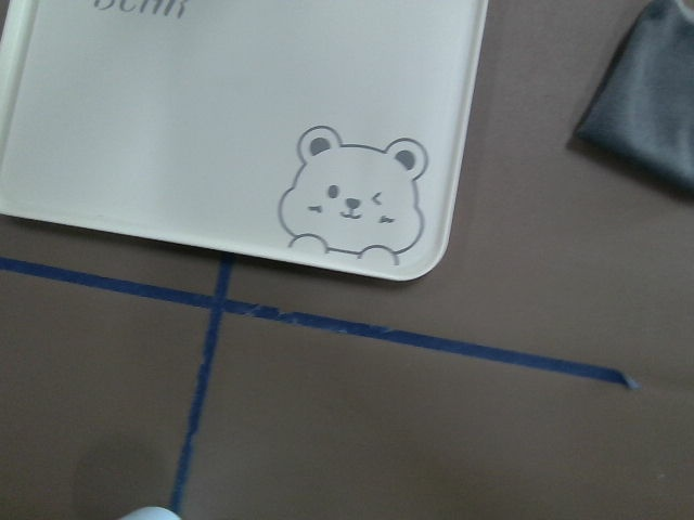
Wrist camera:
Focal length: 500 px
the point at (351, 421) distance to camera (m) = 0.377
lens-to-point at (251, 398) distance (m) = 0.382
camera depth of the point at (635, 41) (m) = 0.379
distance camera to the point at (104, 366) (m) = 0.390
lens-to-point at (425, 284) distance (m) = 0.383
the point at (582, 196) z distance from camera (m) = 0.381
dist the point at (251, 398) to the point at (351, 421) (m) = 0.079
